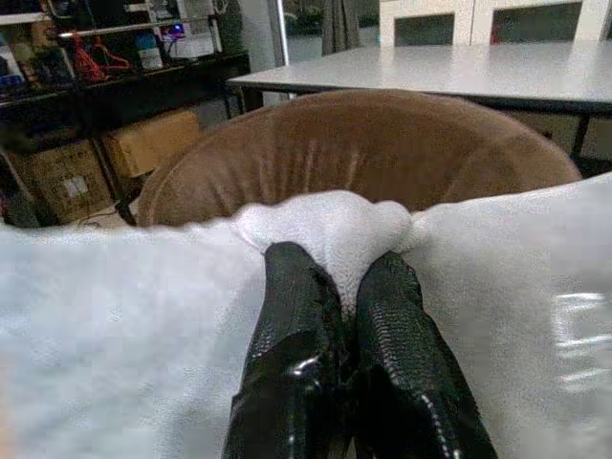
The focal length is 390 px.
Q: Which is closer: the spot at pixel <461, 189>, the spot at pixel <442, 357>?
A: spot at pixel <442, 357>
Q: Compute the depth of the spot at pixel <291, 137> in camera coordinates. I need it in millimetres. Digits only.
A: 824
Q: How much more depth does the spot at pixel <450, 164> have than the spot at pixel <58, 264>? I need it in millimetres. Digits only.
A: 516
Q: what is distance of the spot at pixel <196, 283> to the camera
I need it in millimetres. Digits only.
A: 100
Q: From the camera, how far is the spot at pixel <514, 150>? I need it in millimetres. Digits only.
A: 546
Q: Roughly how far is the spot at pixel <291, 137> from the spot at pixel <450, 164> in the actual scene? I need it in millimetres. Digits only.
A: 349
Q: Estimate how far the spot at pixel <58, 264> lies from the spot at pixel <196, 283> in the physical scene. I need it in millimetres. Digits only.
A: 34
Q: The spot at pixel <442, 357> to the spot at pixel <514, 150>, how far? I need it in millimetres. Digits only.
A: 574
